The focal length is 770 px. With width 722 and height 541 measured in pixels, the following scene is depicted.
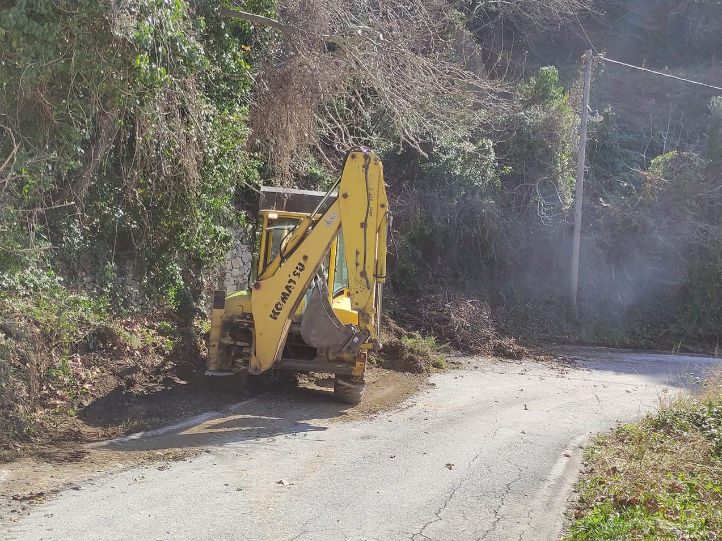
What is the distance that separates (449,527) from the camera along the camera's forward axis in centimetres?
623

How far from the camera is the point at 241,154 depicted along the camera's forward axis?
1461cm

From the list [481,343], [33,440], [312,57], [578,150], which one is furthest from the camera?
[578,150]

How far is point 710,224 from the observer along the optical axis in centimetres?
2571

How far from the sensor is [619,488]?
7251 mm

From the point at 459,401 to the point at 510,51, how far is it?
17.9 meters

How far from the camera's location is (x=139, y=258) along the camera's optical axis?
13.0 metres

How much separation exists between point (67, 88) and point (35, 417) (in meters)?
4.14

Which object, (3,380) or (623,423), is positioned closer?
(3,380)

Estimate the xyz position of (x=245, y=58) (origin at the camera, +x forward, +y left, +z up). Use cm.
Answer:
(1500, 227, 418)

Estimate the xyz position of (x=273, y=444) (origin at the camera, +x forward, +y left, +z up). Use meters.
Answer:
(8.39, 0.97, -1.91)

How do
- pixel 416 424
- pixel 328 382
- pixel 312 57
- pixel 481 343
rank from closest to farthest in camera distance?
pixel 416 424, pixel 328 382, pixel 312 57, pixel 481 343

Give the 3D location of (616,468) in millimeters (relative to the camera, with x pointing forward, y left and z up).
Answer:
(8036, -2540, -1987)

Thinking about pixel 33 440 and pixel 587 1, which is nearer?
pixel 33 440

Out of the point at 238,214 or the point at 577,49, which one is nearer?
the point at 238,214

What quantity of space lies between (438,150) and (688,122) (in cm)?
1574

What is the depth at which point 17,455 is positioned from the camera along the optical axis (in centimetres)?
737

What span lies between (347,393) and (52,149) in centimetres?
518

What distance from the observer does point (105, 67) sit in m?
9.08

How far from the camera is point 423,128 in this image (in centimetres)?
1768

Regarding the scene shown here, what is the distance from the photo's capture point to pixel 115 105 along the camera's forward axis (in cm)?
995

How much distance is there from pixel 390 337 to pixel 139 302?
5.59m

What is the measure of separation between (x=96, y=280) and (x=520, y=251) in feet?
48.6
